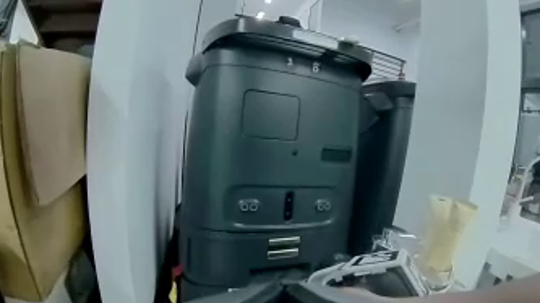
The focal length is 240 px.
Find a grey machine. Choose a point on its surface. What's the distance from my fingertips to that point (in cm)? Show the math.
Where the fingertips would meet: at (300, 280), depth ≈ 11.0 cm
Grey machine: at (278, 162), depth ≈ 65.6 cm
Ahead = object depth - fingertip depth = 65.6 - 11.0 = 54.6 cm
Right of the fingertips ≈ -2.3 cm
Down from the fingertips ≈ -6.7 cm
Distance = √(ahead² + right² + down²) = √(54.6² + (-2.3)² + (-6.7)²) = 55.1 cm
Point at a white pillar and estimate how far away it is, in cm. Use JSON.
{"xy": [132, 81], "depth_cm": 45.3}
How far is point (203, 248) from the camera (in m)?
0.650
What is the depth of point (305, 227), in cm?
71.7
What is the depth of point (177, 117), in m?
1.302
